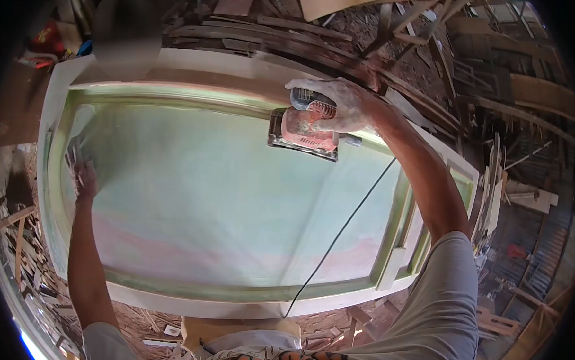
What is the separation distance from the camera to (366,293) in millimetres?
660

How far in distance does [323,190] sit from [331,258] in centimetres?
22.3

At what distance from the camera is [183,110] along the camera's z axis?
38.6 centimetres

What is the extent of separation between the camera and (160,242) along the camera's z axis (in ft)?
1.332

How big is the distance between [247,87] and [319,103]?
0.188 meters

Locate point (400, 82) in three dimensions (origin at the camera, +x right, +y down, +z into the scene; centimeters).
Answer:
(92.6, -80.9, 128.7)

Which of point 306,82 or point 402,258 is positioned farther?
point 402,258

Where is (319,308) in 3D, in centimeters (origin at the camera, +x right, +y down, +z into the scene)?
(11.6, 45.5, 58.7)

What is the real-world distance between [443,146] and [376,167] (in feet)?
1.640

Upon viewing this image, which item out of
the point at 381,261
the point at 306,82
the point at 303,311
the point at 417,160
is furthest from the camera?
the point at 381,261

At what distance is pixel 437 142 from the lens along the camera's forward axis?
0.700m

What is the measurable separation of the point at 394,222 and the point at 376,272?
0.215 meters

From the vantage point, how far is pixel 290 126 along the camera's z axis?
0.403m

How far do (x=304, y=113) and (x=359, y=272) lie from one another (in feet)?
1.939

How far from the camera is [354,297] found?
25.09 inches

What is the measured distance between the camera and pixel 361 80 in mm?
1233

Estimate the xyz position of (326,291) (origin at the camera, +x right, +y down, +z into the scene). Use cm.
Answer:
(14.3, 40.5, 62.8)

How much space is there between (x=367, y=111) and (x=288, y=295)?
21.75 inches

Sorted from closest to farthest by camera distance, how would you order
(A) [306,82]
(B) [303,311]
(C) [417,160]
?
(C) [417,160] → (A) [306,82] → (B) [303,311]

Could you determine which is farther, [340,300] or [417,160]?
[340,300]

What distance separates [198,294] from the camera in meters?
0.437

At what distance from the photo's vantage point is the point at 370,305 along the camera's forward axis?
1964 mm

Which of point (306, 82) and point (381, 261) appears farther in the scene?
point (381, 261)
